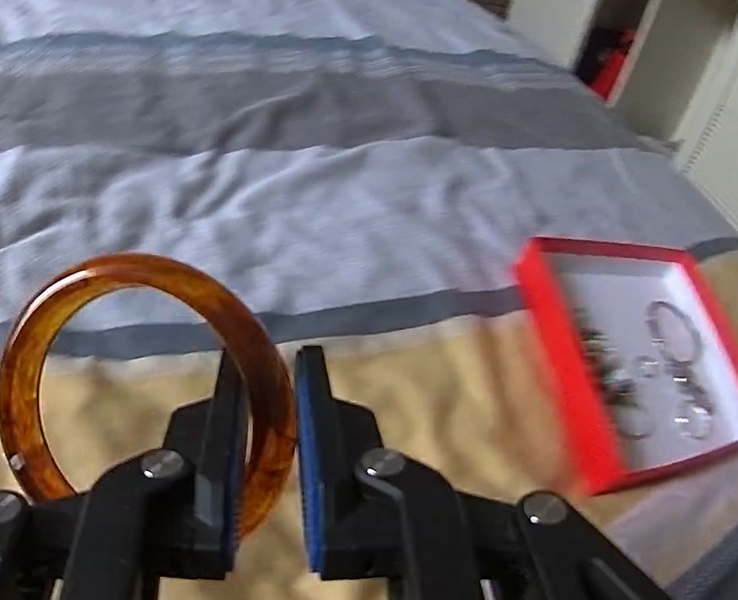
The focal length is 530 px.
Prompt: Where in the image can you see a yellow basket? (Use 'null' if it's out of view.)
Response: null

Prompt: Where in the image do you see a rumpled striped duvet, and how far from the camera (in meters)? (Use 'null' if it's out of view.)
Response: (107, 123), 0.413 m

